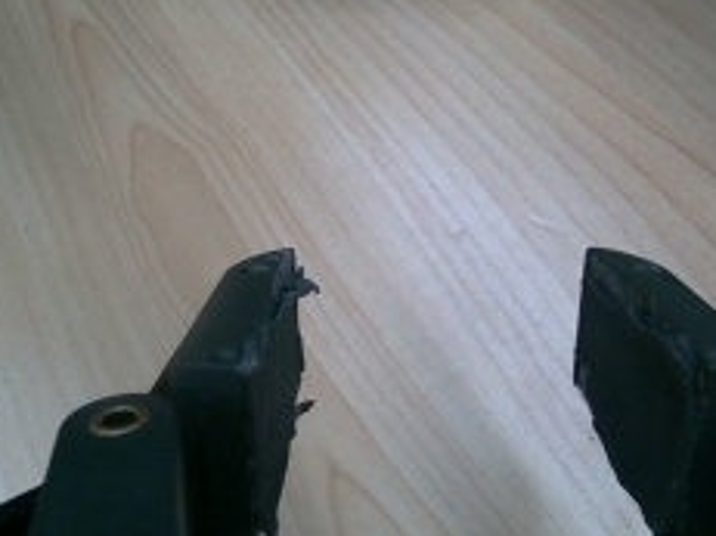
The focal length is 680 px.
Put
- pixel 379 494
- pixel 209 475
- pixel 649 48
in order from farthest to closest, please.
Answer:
pixel 649 48 → pixel 379 494 → pixel 209 475

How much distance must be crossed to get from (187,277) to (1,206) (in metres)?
0.07

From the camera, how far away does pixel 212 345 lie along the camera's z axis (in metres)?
0.08

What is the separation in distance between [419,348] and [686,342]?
9.9cm

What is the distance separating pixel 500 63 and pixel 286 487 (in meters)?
0.14

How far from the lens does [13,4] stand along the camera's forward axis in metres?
0.26

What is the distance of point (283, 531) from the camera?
0.510 ft

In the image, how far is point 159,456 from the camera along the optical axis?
64 millimetres

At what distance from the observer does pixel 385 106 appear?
206mm

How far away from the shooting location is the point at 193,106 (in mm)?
218

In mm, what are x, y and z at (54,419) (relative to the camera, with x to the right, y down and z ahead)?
(-78, 39, 177)

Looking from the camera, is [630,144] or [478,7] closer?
[630,144]

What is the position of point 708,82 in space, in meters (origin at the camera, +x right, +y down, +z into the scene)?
(0.102, -0.054, 0.191)

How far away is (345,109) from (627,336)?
0.464ft

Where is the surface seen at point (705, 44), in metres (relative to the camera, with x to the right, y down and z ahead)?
(0.104, -0.067, 0.197)

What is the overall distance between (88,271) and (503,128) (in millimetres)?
127

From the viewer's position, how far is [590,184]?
182mm

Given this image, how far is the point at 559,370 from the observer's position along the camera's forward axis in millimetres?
161

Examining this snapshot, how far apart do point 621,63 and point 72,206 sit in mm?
171

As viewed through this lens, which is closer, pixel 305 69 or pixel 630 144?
pixel 630 144

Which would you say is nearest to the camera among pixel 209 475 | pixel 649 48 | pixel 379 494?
pixel 209 475

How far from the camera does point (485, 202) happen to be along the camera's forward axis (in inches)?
7.28

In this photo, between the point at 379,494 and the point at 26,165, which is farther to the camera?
the point at 26,165
